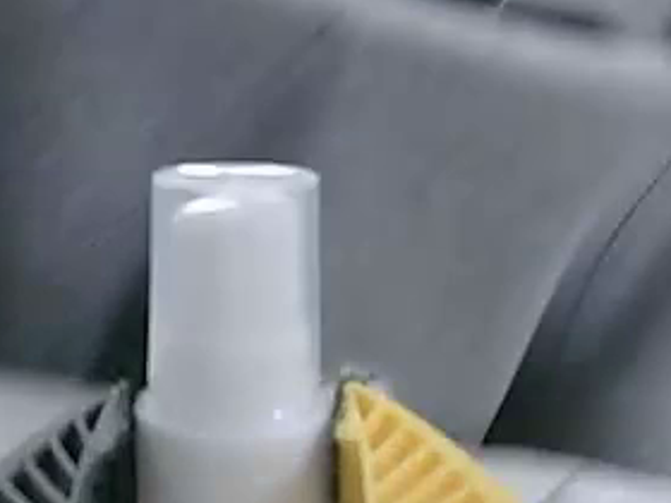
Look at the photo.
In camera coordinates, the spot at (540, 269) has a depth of 49.4 centimeters.
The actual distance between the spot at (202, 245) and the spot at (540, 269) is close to 39.7 centimeters.
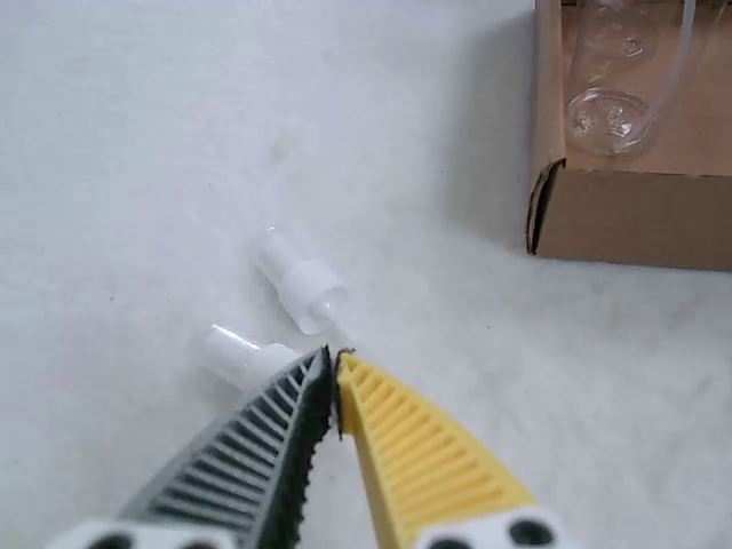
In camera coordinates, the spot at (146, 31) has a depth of 31.7 centimeters.
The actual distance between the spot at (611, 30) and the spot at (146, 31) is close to 26.3 centimeters.
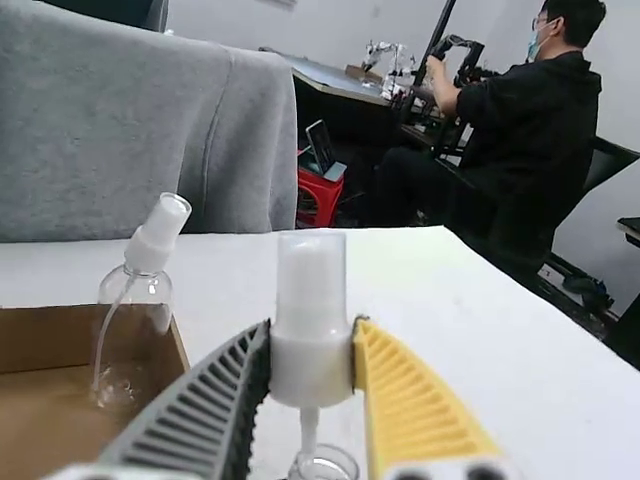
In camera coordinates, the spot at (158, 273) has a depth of 26.4 centimeters.
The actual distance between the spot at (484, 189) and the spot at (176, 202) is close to 126.7 centimeters.
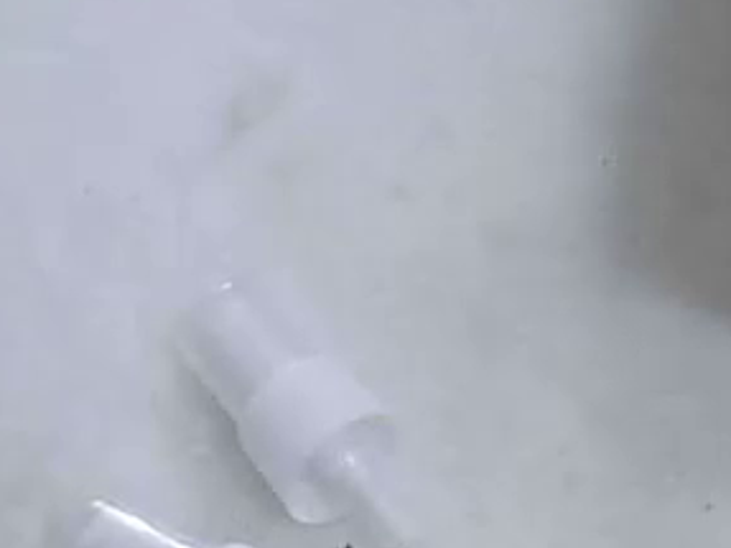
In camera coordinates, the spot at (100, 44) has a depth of 27.6 centimeters.
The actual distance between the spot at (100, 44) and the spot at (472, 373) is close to 12.8 centimeters.
